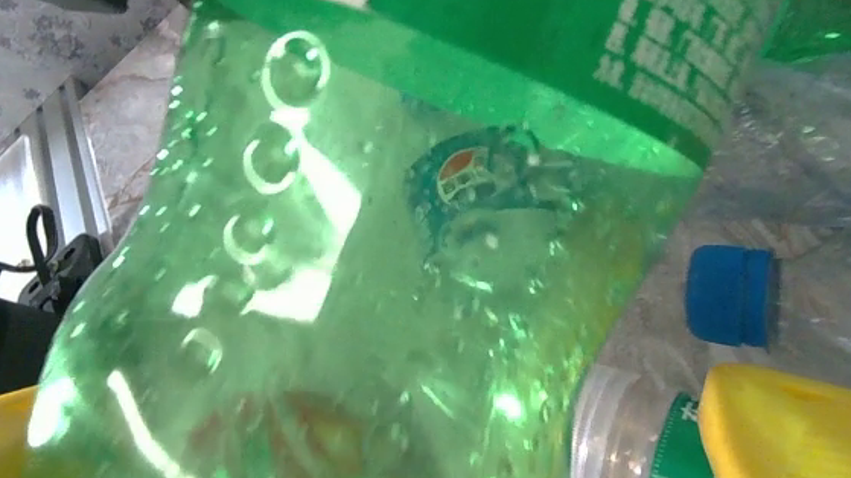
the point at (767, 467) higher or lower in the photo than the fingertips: Lower.
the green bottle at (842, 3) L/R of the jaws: Right.
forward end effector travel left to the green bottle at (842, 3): 128 millimetres.
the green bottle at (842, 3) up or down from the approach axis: Up.
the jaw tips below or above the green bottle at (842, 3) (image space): Below.
